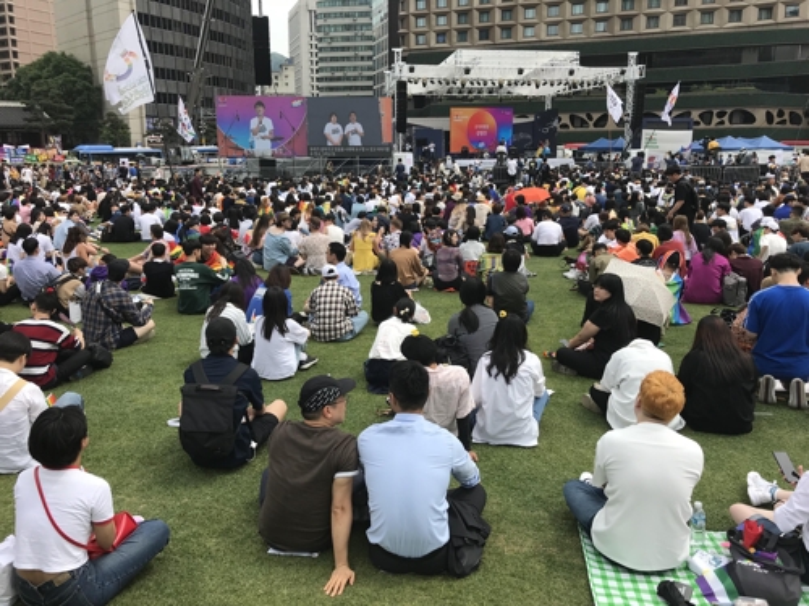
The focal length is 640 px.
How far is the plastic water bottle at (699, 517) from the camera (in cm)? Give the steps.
Opposite edges: (698, 500), (698, 540)
Real size ≈ 23.9 cm
Apparent size = 540 − 500 = 40 px
Distance from the camera = focal length × real size ÷ apparent size = 640 × 23.9 ÷ 40 = 382.4 cm
